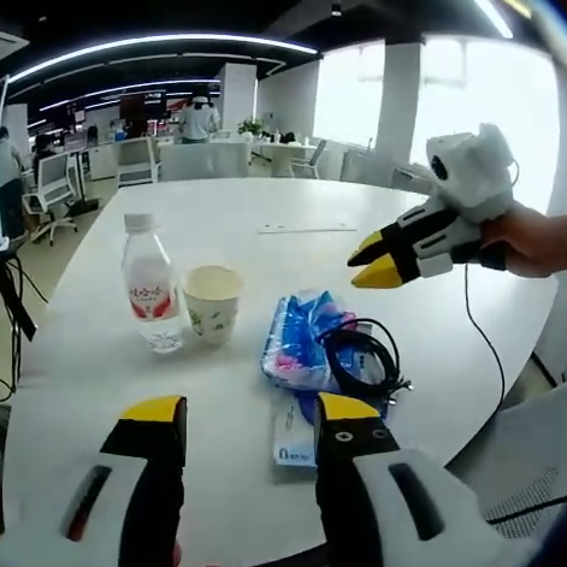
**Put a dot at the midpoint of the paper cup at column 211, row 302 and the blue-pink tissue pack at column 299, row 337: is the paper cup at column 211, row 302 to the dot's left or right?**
left

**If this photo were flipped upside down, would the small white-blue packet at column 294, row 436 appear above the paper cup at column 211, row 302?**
yes

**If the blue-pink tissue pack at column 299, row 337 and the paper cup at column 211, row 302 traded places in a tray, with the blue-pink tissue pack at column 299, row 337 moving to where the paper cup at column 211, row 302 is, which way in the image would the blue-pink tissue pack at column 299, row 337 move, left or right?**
left

